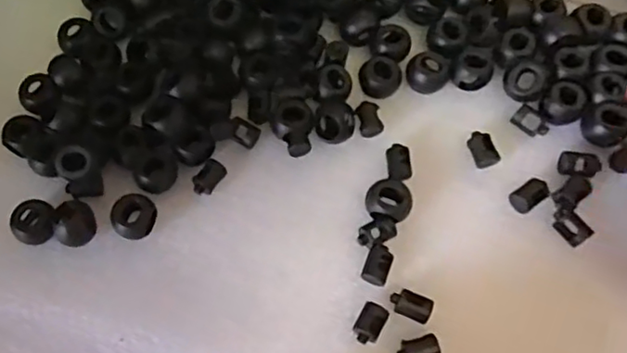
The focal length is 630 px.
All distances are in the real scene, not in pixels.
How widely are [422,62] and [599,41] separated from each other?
77 millimetres

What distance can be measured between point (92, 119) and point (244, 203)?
7.2 cm

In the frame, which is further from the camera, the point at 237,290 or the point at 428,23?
the point at 428,23

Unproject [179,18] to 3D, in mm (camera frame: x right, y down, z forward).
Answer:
(-59, -70, 276)

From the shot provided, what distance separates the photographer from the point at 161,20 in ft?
0.895

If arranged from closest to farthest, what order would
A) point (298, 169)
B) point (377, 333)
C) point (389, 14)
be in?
point (377, 333) < point (298, 169) < point (389, 14)

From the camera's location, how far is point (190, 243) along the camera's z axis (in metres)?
0.247

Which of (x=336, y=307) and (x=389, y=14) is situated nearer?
(x=336, y=307)

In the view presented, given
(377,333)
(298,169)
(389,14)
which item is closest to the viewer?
(377,333)

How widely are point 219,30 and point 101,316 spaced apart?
0.129 metres

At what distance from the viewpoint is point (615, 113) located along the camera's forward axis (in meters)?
0.271

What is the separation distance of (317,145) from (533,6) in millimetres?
115

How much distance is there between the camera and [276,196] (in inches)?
10.10

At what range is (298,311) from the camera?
9.44 inches

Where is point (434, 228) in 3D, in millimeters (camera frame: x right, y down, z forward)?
(46, 20, 255)

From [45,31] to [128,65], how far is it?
0.042 metres

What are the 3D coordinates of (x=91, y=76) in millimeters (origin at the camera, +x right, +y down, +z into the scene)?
(-94, -43, 259)

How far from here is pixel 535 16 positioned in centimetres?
29.3

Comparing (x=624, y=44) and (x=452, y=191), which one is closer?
(x=452, y=191)

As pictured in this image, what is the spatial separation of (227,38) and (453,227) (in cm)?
12.2

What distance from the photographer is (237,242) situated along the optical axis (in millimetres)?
249

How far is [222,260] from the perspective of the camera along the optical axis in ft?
0.809

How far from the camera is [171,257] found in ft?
0.799
